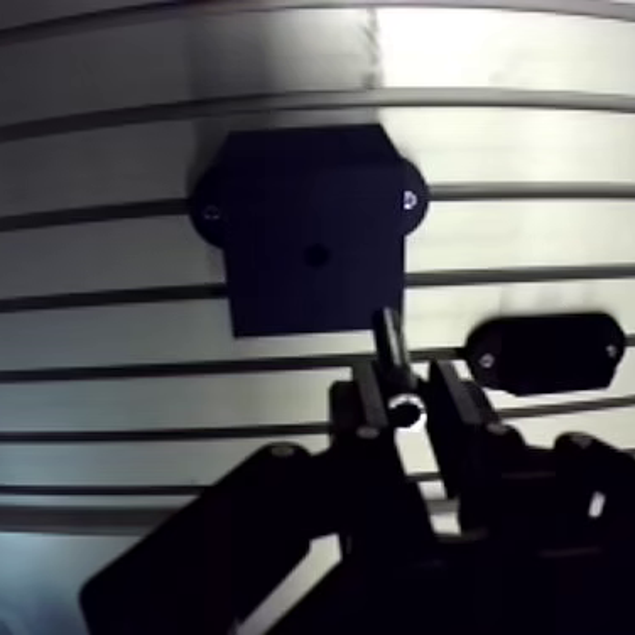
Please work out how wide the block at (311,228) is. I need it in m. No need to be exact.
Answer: 0.11 m
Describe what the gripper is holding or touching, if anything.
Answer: The gripper has a small, dark, rod-like piece between its jaws.
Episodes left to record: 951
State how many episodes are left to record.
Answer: 951 episodes
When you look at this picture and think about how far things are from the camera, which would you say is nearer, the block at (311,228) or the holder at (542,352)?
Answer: the block
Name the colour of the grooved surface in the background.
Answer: The grooved surface is silvery grey.
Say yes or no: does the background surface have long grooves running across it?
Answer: Yes, it does.
